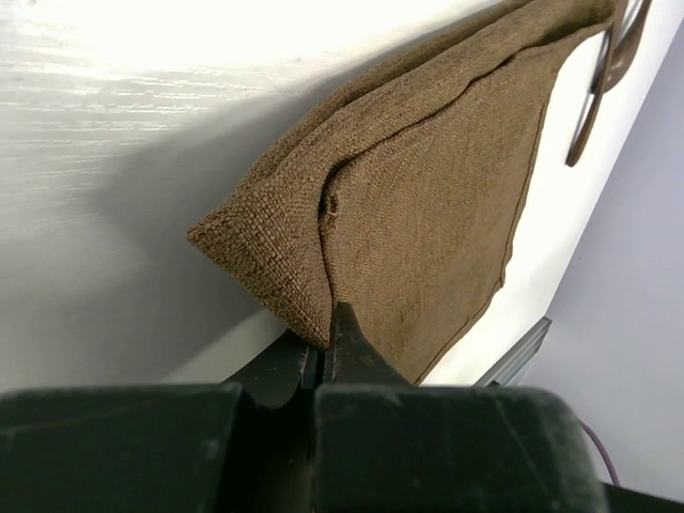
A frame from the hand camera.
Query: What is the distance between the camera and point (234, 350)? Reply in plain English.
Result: Roughly 0.149 metres from the viewpoint.
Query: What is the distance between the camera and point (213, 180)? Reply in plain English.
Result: Roughly 0.112 metres from the viewpoint.
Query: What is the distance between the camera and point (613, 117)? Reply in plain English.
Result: Roughly 0.423 metres from the viewpoint.
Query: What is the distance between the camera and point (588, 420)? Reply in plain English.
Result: Roughly 0.705 metres from the viewpoint.
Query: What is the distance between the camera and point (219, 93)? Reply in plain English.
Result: Roughly 0.103 metres from the viewpoint.
